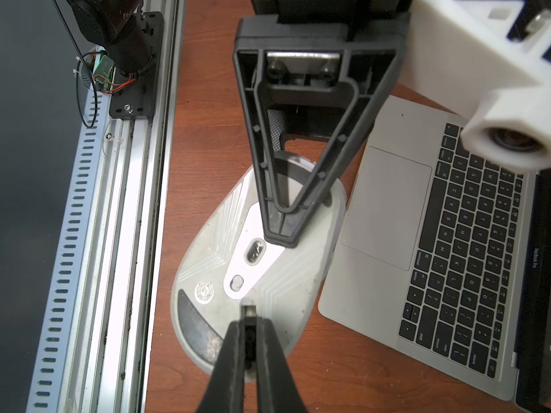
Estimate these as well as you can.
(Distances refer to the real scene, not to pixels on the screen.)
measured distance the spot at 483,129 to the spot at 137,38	41 cm.
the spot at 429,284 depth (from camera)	30 cm.
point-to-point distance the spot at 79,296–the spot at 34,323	7 cm.
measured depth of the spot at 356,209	32 cm.
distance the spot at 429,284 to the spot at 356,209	11 cm.
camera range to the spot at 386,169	33 cm.
